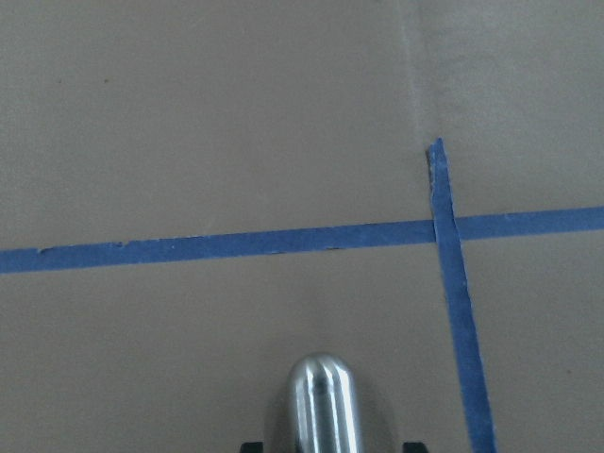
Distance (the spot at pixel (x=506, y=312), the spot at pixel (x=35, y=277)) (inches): 7.5
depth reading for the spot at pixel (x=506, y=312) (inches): 6.9
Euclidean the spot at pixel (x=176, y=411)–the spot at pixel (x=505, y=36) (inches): 8.7
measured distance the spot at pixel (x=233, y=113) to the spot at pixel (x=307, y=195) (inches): 2.0
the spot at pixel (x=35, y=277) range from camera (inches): 7.0
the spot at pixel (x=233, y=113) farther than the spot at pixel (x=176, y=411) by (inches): 1.3
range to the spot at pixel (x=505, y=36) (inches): 8.2
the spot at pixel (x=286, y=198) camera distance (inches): 7.4
